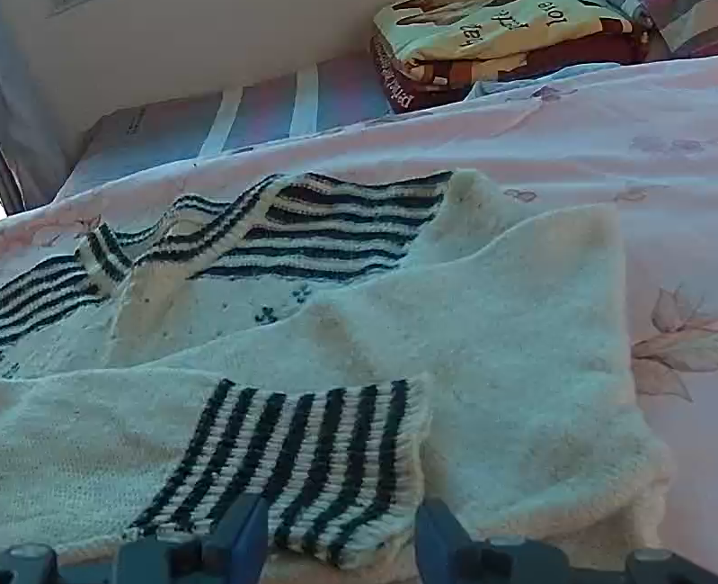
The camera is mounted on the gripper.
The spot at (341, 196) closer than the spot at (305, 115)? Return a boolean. True
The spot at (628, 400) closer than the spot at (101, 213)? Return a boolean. True
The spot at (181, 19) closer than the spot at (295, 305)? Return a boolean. False
